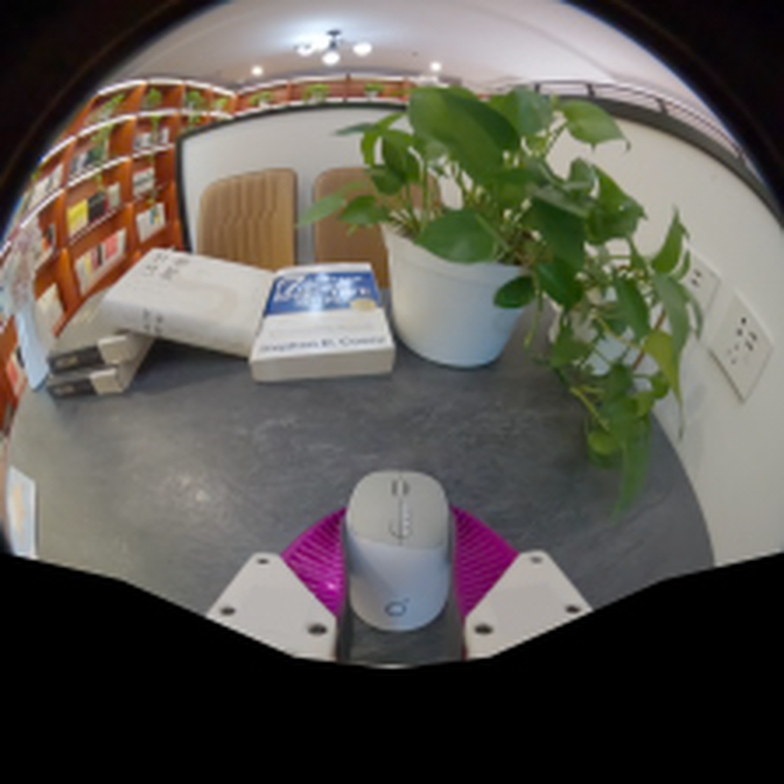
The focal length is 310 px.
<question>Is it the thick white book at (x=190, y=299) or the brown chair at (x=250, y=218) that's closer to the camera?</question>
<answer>The thick white book</answer>
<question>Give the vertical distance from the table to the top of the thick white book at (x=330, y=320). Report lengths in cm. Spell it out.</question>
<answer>Three centimetres</answer>
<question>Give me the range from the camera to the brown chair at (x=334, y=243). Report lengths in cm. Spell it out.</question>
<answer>Seventy-nine centimetres</answer>
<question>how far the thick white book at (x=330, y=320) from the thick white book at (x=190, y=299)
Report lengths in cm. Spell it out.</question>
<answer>Sixteen centimetres</answer>
